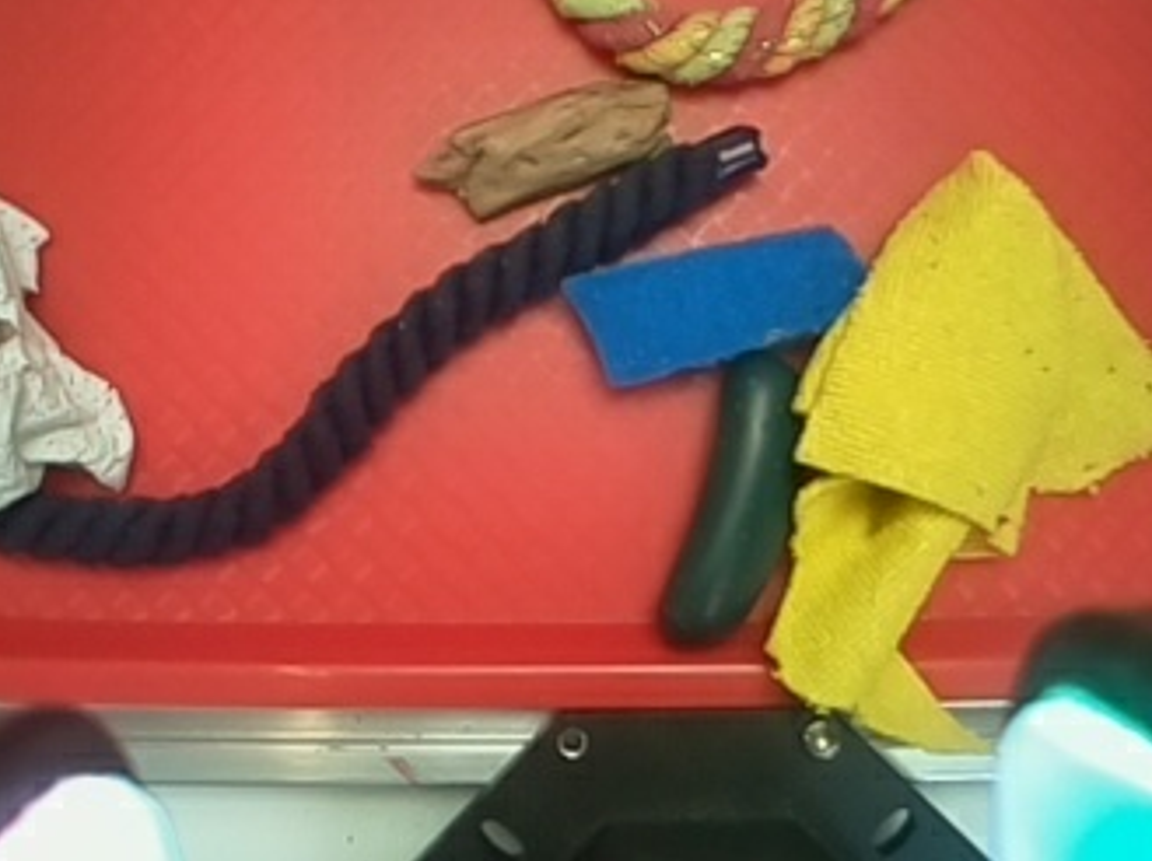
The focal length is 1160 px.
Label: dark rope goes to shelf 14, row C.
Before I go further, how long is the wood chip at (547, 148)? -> About 6 centimeters
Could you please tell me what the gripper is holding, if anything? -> Nothing that can be seen.
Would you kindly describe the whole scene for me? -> Several items lie spread out on a red, textured surface, including a dark twisted rope, a crumpled yellow cloth, a flat blue piece, a dark green elongated object, a brown wood-like piece and something white and crumpled. Part of a multicoloured rope shows at the top. Along the bottom are a metal edge, a black bracket-like part and two blurry, brightly lit shapes.
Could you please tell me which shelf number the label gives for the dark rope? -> Shelf 14.
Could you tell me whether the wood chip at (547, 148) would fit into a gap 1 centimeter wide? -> No
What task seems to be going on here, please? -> Possibly picking up or sorting assorted items.
